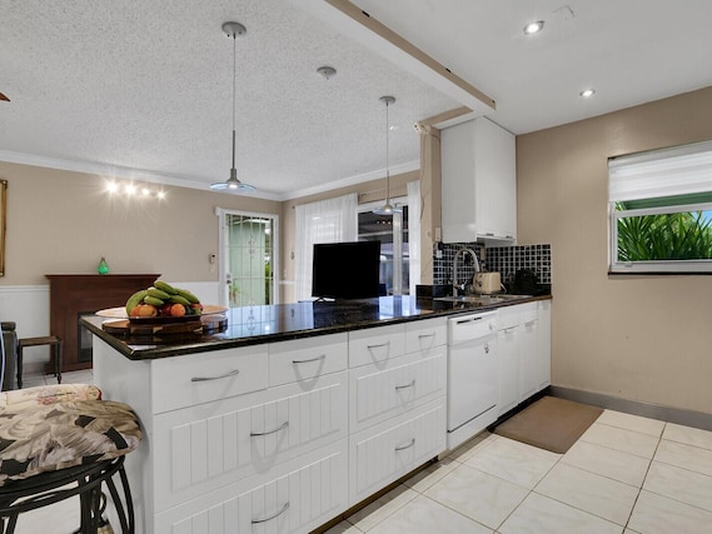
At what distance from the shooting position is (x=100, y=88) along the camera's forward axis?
9.17ft

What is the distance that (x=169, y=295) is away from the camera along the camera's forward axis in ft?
4.80

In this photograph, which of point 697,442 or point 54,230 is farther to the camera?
point 54,230

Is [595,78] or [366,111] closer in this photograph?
[595,78]

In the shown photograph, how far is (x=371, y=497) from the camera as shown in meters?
1.82

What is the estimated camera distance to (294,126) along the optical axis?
137 inches

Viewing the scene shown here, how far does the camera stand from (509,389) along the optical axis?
2688mm

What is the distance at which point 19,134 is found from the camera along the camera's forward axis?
12.4 feet

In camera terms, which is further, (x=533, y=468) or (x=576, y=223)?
(x=576, y=223)

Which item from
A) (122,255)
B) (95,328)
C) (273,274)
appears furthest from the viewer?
(273,274)

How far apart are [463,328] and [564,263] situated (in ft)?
5.34

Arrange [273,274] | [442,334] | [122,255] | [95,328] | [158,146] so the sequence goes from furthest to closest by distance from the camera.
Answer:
[273,274] > [122,255] > [158,146] > [442,334] > [95,328]

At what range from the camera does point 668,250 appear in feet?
9.23

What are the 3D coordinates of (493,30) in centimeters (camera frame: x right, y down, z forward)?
(76, -130, 205)

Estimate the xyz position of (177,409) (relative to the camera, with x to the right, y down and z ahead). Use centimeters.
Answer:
(-53, 43, 114)

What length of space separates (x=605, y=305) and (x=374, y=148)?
105 inches

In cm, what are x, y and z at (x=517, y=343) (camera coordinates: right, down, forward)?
(121, 57, 277)

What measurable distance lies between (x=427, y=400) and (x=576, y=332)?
1.91 meters

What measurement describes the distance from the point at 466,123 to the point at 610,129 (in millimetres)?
1144

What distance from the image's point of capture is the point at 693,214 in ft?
8.88

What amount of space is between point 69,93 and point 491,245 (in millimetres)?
3755

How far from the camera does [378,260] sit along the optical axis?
361 cm

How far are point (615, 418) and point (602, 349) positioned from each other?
525mm
